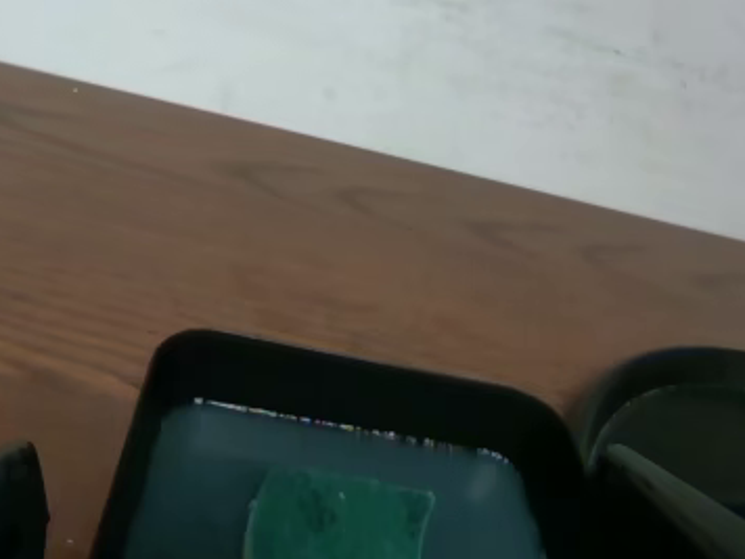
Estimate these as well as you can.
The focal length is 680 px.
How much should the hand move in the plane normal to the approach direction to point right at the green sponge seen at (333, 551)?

Right 0.6 centimetres, then down 13.1 centimetres.

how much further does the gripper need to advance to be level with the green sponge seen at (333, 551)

Approx. 9.5 centimetres.

